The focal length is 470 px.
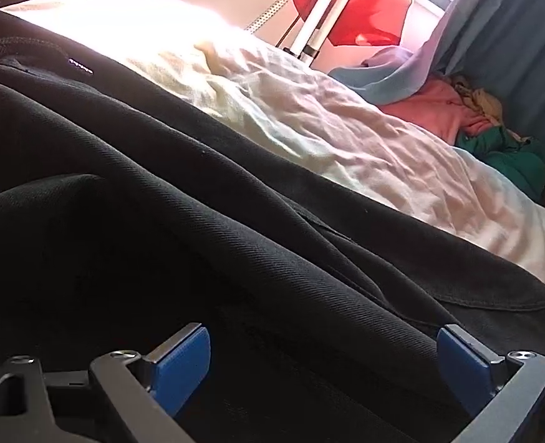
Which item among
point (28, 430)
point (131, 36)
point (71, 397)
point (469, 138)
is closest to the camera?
point (28, 430)

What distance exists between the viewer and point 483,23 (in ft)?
4.472

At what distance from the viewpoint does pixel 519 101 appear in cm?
163.6

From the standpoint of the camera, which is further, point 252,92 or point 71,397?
point 252,92

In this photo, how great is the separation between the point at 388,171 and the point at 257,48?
0.794 feet

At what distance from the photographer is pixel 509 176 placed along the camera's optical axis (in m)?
1.266

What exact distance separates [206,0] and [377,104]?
80.8 centimetres

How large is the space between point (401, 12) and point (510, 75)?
627 mm

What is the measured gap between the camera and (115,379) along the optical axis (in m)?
0.091

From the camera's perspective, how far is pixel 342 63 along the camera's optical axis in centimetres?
144.9

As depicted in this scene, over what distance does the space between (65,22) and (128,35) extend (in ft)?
0.246

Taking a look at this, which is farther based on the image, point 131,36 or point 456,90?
point 456,90

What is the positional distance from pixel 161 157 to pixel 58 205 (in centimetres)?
7.3

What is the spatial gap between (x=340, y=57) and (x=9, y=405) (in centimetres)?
148.8

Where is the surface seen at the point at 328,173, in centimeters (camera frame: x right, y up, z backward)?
(6.0, 5.2, -49.5)

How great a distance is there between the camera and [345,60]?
1438 millimetres

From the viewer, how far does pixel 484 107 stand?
1516 mm

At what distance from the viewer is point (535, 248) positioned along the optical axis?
0.619m

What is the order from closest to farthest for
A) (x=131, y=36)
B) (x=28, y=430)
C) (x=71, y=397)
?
(x=28, y=430)
(x=71, y=397)
(x=131, y=36)

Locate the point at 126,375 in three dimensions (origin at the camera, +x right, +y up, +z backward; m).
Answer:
(-0.032, -0.033, -0.093)

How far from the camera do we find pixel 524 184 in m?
1.259

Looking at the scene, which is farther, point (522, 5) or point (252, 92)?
point (522, 5)

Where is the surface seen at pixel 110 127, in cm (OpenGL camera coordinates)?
(-8.8, 5.0, -23.7)
